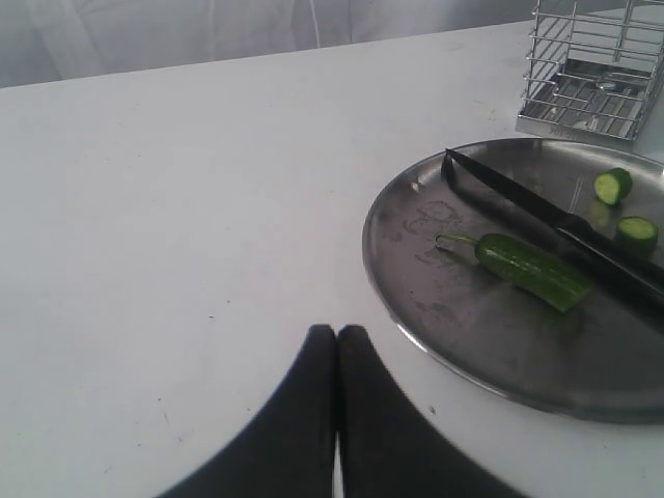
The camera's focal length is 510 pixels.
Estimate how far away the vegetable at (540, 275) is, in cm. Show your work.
True span ~ 8.7 cm
Edges: (464, 235), (582, 297)
Span in the image = sqrt((582 - 464)**2 + (297 - 235)**2) = 133 px
Depth = focal length * true span / span in the image = 510 * 8.7 / 133 = 33.4 cm
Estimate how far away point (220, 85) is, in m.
0.631
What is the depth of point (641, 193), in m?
0.382
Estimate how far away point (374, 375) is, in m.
0.091
